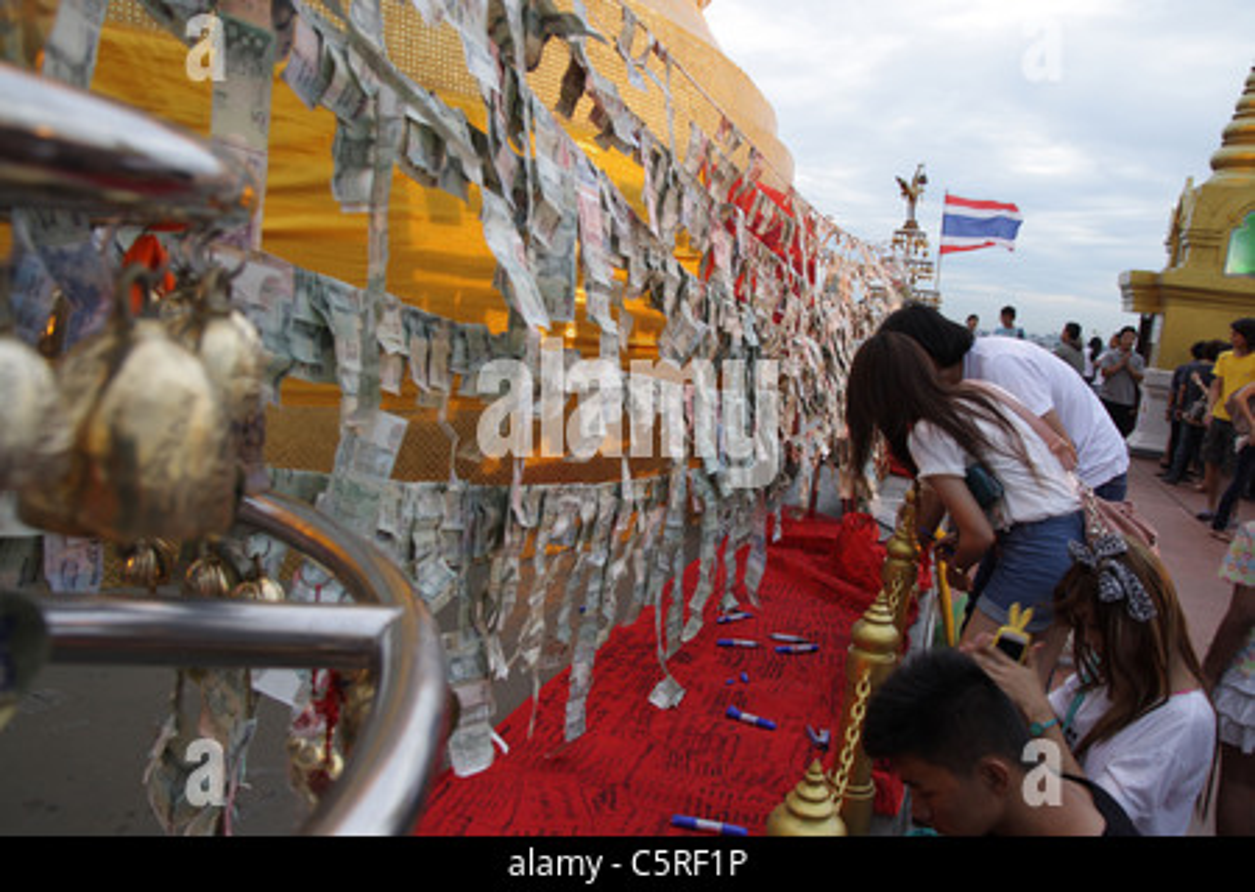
Input: How wide does the woman in white top near (949, 466) measure?
A: 0.33 meters
B: 0.65 meters
Output: A
Input: I want to know how far the boy in dark shirt near (977, 756) is from the woman in white top near (949, 466).
A: 0.57 meters
B: 1.22 meters
C: 0.83 meters
D: 0.39 meters
Output: C
Input: Find which of the boy in dark shirt and the woman in white top near (949, 466) lies farther from the camera.
A: the boy in dark shirt
B: the woman in white top
Output: B
